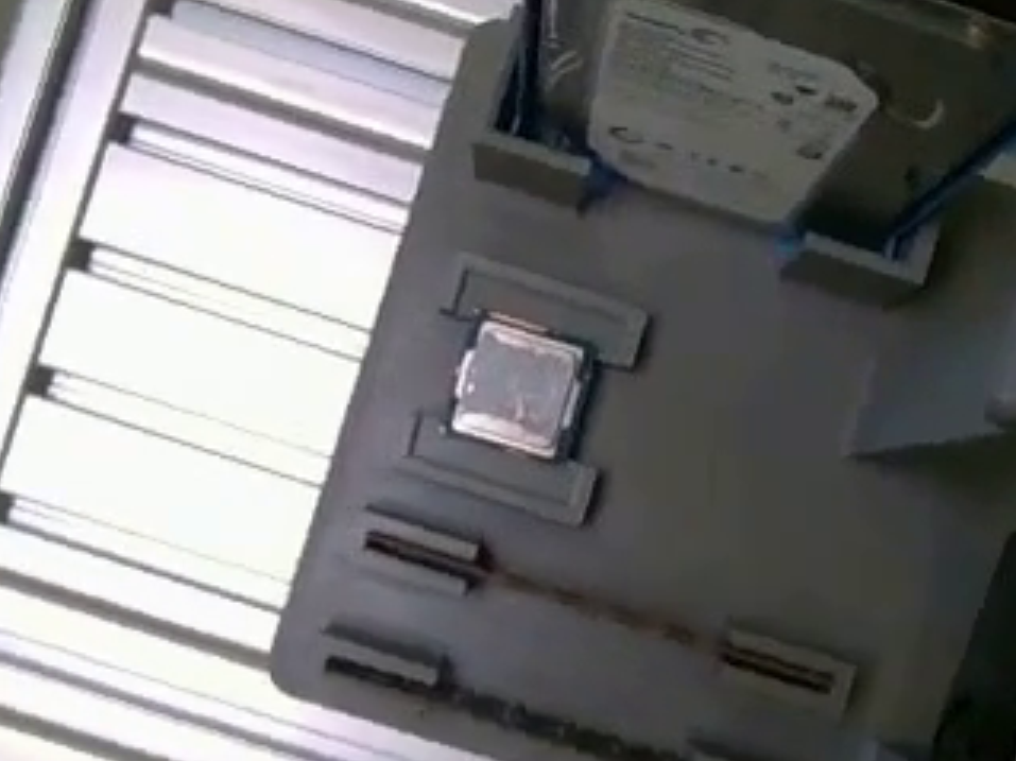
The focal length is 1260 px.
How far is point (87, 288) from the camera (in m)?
0.371
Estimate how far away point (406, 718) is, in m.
0.365
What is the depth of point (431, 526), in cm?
35.8
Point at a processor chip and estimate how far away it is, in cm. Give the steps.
Position in the image: (520, 380)
Edge pixels: (502, 446), (535, 329)
Apparent span = sqrt((535 - 502)^2 + (446 - 329)^2) = 122 px
Physical span ≈ 3.4 cm
Distance = focal length * physical span / apparent span = 1260 * 3.4 / 122 = 35.1 cm
